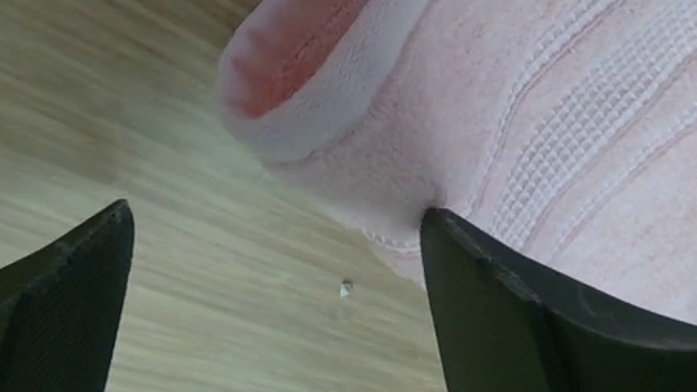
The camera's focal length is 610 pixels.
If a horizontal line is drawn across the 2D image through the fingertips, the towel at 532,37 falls above it.
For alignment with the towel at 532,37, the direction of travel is right.
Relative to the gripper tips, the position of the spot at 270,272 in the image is lower.
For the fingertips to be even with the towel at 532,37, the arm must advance 0.048 m.
